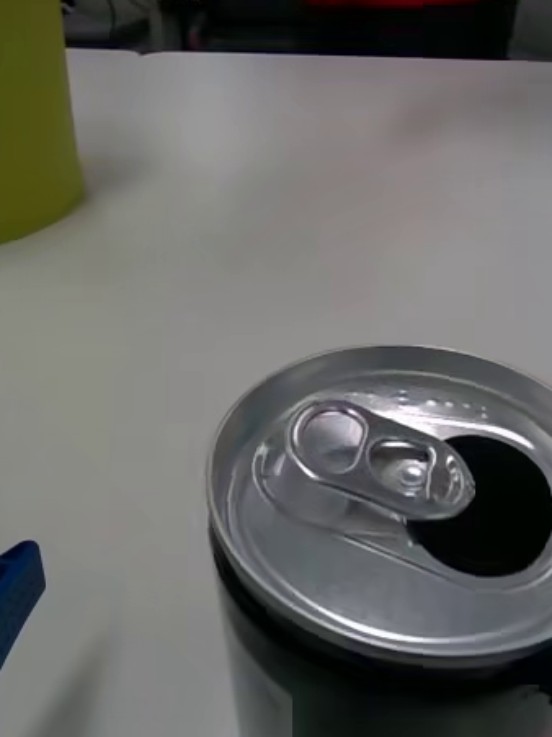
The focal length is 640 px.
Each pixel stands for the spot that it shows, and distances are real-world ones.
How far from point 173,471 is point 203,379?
5.2 centimetres

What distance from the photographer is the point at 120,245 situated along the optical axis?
36.9cm

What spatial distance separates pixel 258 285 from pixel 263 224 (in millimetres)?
73

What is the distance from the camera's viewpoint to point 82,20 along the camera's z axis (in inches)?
110.61

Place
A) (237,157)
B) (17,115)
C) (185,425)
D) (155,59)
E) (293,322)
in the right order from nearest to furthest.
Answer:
(185,425)
(293,322)
(17,115)
(237,157)
(155,59)

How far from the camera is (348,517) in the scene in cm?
7.7

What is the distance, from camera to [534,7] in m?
2.230

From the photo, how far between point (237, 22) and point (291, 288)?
262.4cm

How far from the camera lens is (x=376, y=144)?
49.6cm

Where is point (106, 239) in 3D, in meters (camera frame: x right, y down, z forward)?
(-0.099, -0.075, 0.378)

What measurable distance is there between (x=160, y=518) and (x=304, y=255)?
18.8 cm

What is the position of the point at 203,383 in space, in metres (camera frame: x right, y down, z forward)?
(-0.030, 0.006, 0.264)

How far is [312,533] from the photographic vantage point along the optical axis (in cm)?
7.5

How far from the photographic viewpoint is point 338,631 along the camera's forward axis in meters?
0.066

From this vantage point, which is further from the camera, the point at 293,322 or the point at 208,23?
the point at 208,23

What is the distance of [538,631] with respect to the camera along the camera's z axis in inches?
2.58

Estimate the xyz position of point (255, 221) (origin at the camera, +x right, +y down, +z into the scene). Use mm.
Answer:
(-12, -89, 389)

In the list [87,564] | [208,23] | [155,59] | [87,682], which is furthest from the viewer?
[208,23]

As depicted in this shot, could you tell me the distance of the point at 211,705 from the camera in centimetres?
15.9

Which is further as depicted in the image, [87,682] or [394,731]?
[87,682]

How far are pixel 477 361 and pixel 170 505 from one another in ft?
0.459

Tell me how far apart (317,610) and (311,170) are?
16.61 inches

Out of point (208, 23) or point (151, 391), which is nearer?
point (151, 391)
